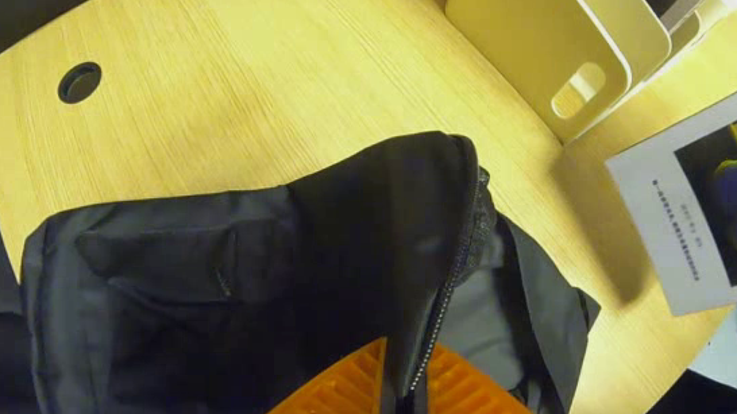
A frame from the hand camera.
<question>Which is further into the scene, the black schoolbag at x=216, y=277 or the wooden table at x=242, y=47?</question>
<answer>wooden table</answer>
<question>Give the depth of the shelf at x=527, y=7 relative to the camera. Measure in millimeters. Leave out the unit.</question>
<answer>321</answer>
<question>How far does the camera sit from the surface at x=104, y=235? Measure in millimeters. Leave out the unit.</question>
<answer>287</answer>
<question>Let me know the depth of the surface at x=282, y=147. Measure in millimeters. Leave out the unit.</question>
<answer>374</answer>
